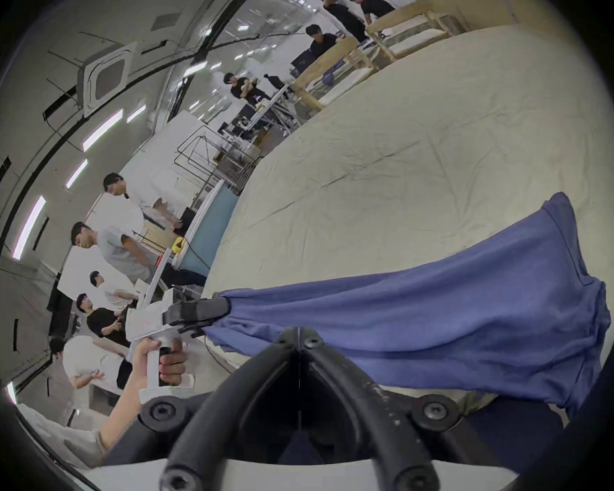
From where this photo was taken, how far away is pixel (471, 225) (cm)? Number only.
19.7
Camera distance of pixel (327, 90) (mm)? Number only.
1571
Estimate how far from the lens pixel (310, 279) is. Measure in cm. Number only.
37.8
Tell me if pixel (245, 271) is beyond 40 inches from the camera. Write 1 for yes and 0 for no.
0
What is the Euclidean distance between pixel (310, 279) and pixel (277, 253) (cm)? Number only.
16.7
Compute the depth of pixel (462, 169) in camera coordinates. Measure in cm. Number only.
23.2
